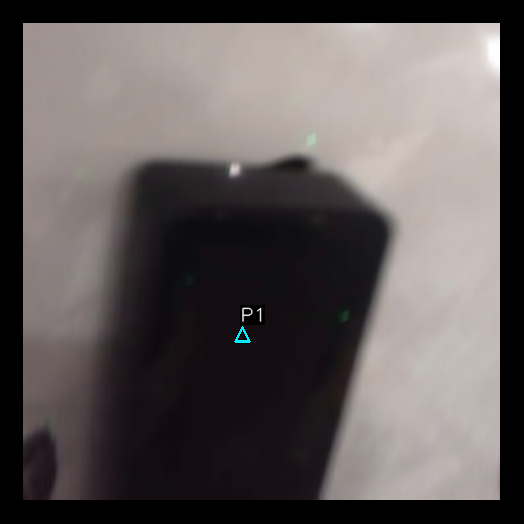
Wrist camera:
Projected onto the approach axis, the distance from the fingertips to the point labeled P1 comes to 1.1 inches.
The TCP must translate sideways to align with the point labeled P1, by 0.4 inches left.
